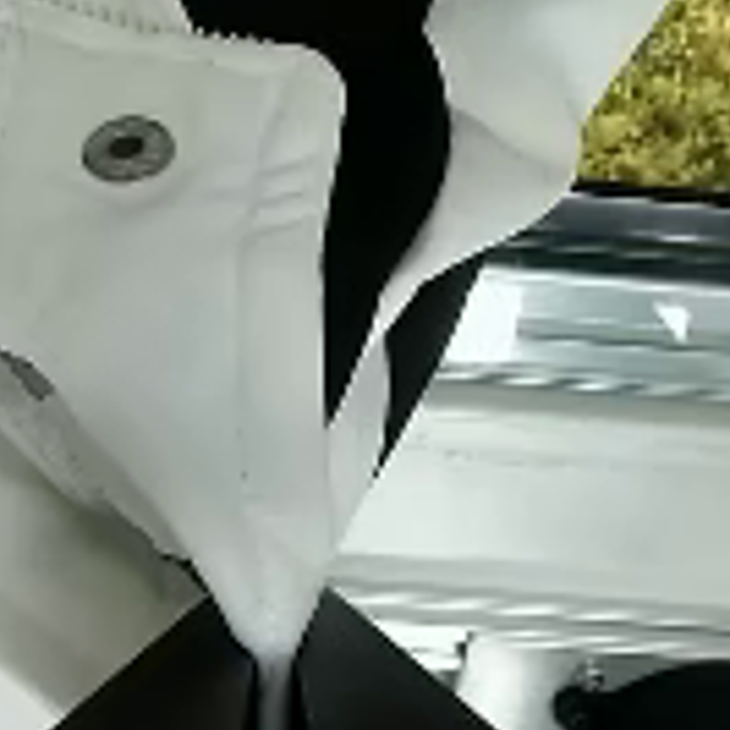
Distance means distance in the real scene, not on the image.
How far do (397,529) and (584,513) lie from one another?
0.197 feet

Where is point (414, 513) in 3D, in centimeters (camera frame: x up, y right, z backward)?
(-4.8, 1.6, -40.8)

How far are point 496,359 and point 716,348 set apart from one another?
6.4 centimetres

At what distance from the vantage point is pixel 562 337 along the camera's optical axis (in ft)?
1.24

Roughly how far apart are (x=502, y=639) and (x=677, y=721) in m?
0.06

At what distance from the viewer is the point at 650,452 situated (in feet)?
1.31

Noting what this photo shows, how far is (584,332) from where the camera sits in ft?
1.24

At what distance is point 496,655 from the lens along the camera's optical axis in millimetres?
431

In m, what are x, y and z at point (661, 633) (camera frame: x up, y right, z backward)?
(-0.091, 0.099, -0.428)

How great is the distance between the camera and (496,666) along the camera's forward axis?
432 millimetres

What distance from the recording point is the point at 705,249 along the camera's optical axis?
0.36m

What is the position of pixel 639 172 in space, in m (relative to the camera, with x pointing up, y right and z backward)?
(0.051, 0.074, -0.351)

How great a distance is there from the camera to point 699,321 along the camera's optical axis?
37.8 cm

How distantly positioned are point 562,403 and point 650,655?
0.10 m

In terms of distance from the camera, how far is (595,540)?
416mm

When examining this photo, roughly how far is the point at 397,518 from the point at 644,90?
15.2cm

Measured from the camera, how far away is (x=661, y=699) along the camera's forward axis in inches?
16.50

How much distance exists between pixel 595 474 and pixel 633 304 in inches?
2.34
